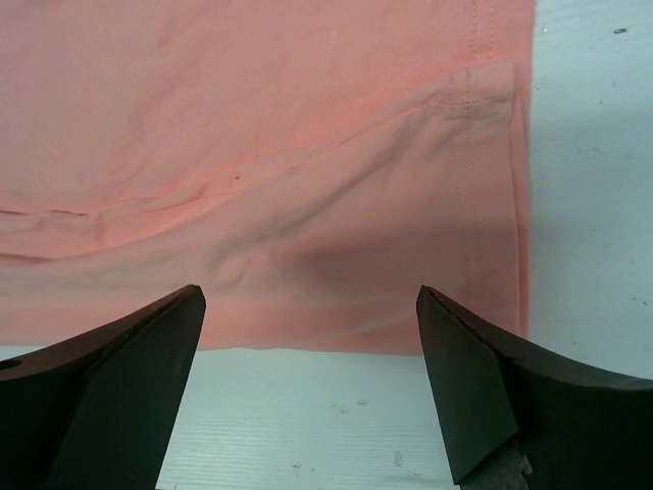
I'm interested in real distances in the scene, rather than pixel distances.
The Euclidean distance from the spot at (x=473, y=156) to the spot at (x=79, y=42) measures 21.5 cm.
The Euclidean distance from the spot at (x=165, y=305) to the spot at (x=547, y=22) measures 18.3 cm.
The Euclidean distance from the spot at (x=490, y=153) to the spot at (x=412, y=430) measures 18.0 cm.
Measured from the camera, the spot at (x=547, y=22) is 16.3 cm away.
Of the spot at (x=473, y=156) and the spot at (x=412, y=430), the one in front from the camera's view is the spot at (x=473, y=156).
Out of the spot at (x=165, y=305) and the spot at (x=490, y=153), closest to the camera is the spot at (x=165, y=305).
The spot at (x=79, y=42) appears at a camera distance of 21.2 cm.
